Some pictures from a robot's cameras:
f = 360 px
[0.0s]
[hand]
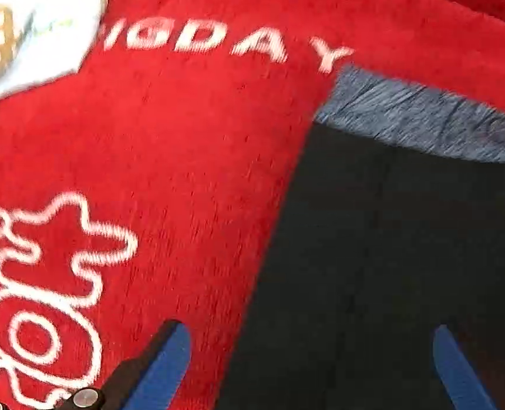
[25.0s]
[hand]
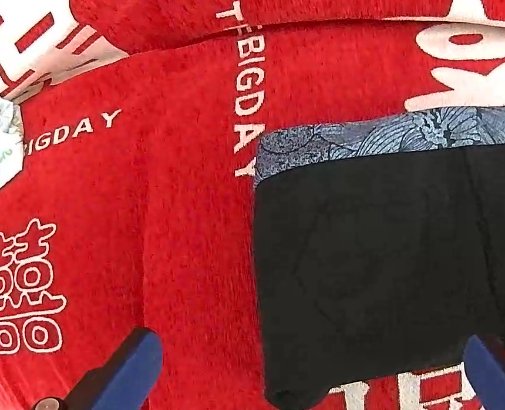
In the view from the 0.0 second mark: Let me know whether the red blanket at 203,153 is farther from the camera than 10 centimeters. Yes
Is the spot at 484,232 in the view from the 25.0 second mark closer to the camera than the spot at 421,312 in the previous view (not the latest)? No
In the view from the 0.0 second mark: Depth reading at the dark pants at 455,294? About 13.0 centimeters
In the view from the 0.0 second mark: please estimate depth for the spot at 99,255 About 16.8 centimeters
